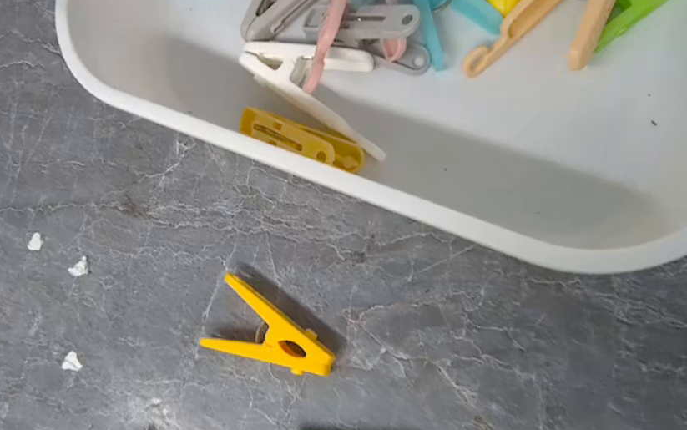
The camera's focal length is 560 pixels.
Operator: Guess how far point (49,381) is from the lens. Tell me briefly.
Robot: About 25.0 centimetres from the camera.
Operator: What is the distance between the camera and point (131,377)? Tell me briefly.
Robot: I'd say 24.5 centimetres.
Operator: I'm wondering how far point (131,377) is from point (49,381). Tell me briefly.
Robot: approx 4.3 centimetres
